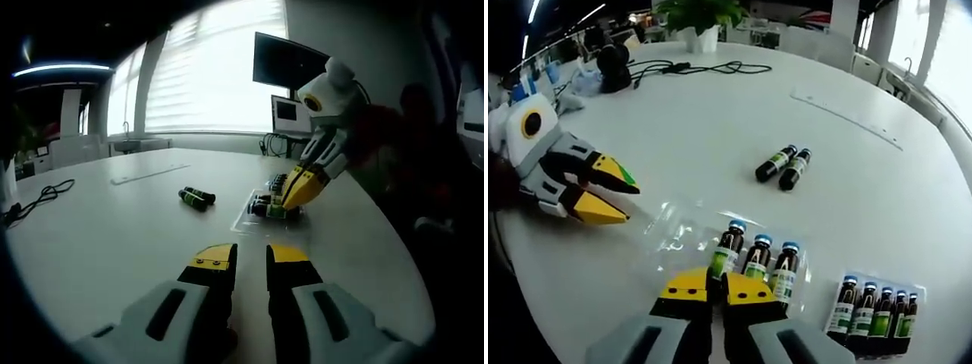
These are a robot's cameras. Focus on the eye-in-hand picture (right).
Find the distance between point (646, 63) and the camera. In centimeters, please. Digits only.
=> 58.3
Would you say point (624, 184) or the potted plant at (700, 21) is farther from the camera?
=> potted plant at (700, 21)
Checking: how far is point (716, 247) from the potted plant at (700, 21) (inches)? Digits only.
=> 30.0
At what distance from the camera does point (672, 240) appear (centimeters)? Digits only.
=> 16.2
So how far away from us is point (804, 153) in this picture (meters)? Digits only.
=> 0.223
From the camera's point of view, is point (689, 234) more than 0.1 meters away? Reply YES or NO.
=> YES
